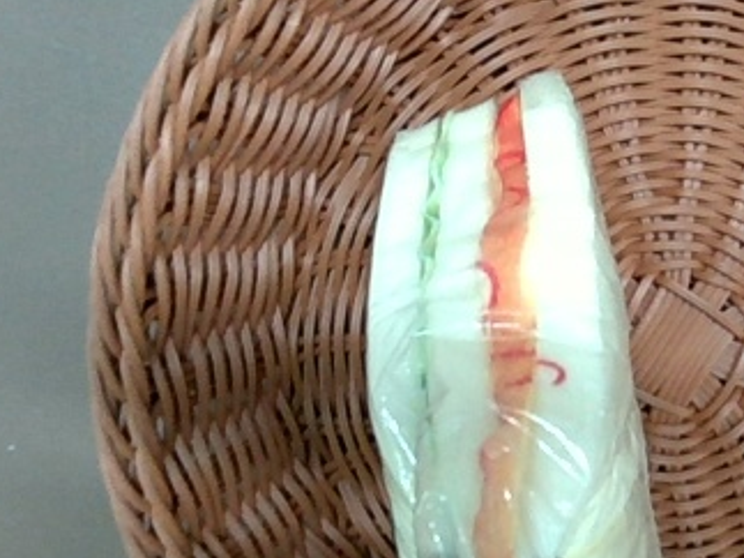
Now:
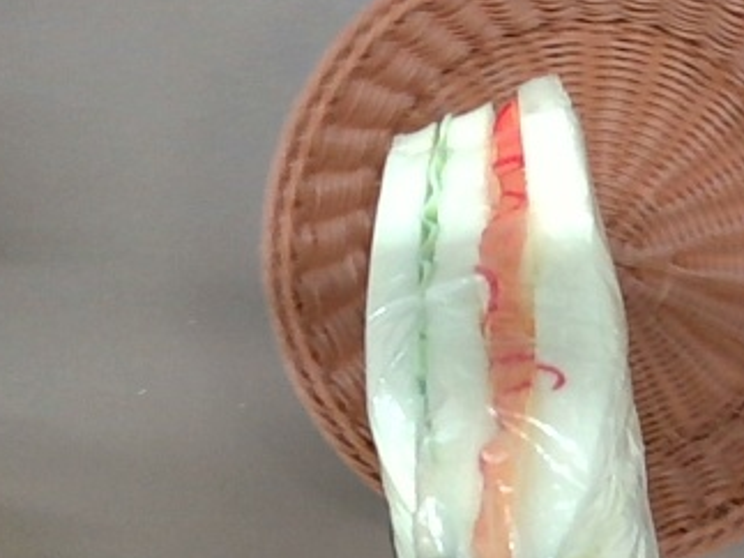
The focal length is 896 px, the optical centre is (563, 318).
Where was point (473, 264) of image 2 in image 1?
moved
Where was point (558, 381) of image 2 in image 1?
moved
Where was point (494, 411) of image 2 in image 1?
moved
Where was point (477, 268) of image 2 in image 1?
moved
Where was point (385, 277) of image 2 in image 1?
moved
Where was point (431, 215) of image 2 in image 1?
moved
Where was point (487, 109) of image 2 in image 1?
moved
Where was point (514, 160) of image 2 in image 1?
moved
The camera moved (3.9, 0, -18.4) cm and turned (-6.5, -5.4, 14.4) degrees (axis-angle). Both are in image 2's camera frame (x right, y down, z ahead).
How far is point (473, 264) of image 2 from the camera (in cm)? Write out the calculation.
Same point in image 1: it moved, so can't triangulate
Depth ≈ 18.5 cm
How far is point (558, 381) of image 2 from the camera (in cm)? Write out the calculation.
Same point in image 1: it moved, so can't triangulate
Depth ≈ 16.5 cm
